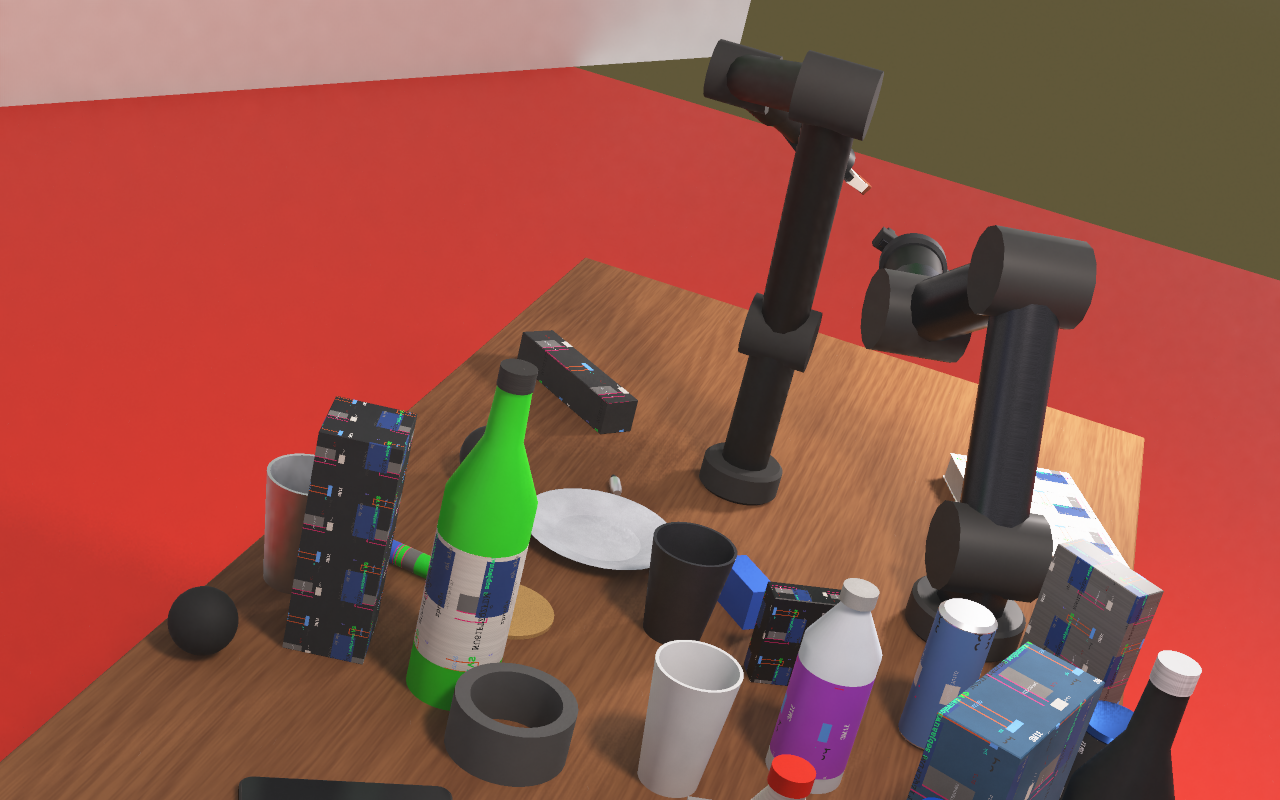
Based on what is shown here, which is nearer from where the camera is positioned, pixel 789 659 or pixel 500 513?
pixel 500 513

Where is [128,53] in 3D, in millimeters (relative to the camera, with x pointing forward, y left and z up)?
(4861, 1392, 943)

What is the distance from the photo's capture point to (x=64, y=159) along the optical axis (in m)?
4.393

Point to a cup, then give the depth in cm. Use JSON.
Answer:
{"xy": [685, 580], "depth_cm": 160.8}

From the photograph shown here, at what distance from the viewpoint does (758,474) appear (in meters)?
1.939

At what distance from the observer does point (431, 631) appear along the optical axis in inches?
57.45

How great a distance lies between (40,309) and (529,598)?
2.271 meters

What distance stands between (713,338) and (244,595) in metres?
0.947

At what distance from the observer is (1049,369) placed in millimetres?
1742

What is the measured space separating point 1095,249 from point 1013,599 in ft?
13.715

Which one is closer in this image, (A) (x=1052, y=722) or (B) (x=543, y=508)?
(A) (x=1052, y=722)

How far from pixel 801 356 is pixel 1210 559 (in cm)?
222.0

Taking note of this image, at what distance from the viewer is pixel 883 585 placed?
184.9 centimetres

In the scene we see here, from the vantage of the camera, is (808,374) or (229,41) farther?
(229,41)

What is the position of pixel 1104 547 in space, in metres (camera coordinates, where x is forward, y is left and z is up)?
(1.977, -0.514, -0.163)

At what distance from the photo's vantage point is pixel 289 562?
1.567m

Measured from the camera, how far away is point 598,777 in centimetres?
144.4

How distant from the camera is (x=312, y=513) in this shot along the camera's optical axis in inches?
57.24
